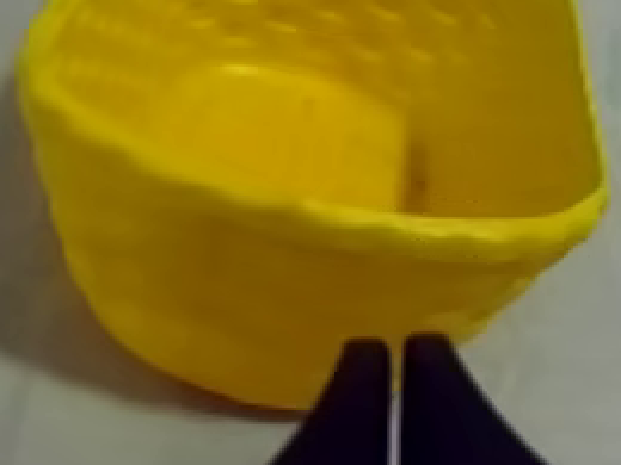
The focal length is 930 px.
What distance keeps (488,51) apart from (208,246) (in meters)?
0.223

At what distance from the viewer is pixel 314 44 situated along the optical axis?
465 millimetres

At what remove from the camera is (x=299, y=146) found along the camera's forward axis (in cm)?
43.9

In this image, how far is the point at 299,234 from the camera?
0.251 metres

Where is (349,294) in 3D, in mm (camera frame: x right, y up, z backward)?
(11, -18, -270)

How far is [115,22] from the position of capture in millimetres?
362

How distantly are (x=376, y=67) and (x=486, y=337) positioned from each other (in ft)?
0.517

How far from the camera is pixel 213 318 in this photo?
28.6cm

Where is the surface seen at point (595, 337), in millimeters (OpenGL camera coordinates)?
(126, -48, -396)

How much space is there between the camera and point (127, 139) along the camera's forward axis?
246mm

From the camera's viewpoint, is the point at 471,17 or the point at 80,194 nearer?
the point at 80,194

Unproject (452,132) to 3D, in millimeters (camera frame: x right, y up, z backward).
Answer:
(69, 48, -443)

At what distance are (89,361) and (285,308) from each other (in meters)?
0.092

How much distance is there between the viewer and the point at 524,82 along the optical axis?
1.297 feet

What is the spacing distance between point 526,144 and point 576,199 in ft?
0.284

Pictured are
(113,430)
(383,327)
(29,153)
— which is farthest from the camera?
(29,153)

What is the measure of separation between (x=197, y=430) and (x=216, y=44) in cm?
21.3

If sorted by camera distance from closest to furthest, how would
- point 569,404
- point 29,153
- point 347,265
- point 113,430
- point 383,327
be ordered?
point 347,265
point 383,327
point 113,430
point 569,404
point 29,153

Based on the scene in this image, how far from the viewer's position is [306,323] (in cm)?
28.1

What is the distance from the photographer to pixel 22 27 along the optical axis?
0.460 meters

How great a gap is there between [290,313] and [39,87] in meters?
0.100

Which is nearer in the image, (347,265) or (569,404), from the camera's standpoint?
(347,265)

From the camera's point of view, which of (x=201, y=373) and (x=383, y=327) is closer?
(x=383, y=327)
